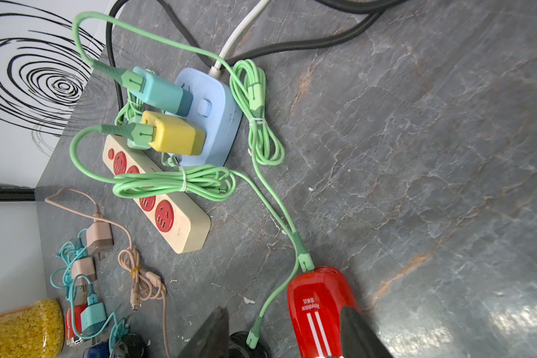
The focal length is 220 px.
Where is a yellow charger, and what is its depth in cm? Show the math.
Position in the image: (179, 138)
Endpoints: (167, 152), (175, 116)
Span in pixels = √((175 − 167)² + (152 − 116)²) = 37 px
True span ≈ 3.4 cm
Depth = focal length × true span / span in pixels = 220 × 3.4 / 37 = 20.2 cm
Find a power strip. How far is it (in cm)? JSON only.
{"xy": [177, 216], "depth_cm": 25.7}
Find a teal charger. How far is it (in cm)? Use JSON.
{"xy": [164, 95], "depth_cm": 21.8}
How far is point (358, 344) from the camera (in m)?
0.074
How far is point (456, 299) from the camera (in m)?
0.145
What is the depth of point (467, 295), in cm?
14.2
